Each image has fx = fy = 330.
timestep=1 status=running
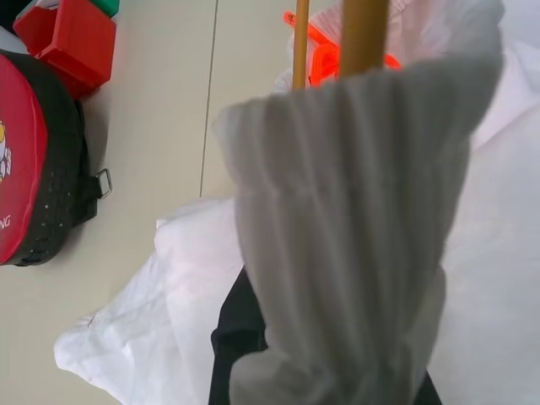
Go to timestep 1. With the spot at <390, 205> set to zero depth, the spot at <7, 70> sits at 260 millimeters.
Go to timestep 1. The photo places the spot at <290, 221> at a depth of 69 millimeters.
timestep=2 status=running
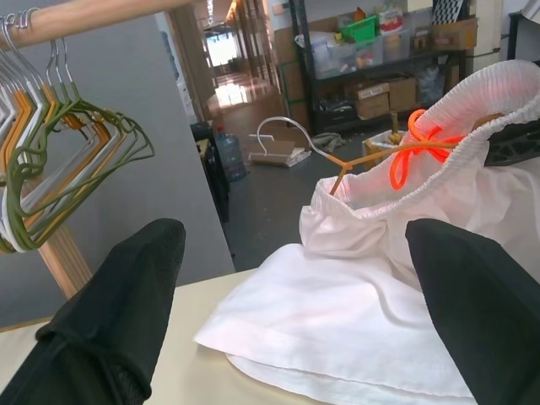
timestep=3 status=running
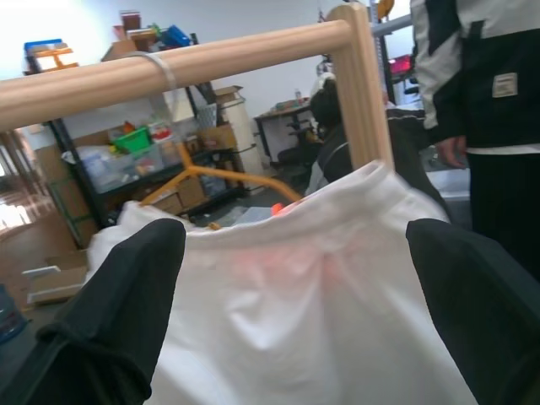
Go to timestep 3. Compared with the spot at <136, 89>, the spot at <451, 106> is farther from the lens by 590 millimeters.
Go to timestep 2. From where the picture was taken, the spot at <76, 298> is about 63 millimeters away.
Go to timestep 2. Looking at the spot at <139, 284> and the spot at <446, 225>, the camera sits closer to the spot at <139, 284>.
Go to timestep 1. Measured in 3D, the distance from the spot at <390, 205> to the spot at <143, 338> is 210 millimeters.
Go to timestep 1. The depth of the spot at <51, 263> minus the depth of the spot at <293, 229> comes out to 336 millimeters.
